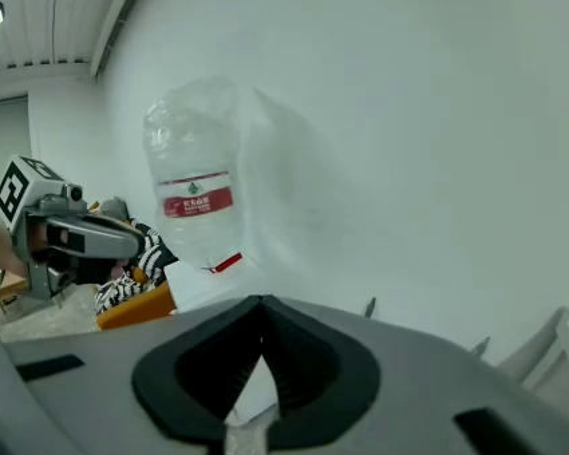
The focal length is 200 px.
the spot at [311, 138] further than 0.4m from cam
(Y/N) Y
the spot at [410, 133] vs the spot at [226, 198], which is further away spot at [226, 198]
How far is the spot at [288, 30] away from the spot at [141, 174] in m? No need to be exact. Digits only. 1.69
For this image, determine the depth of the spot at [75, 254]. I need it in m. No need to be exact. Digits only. 0.15
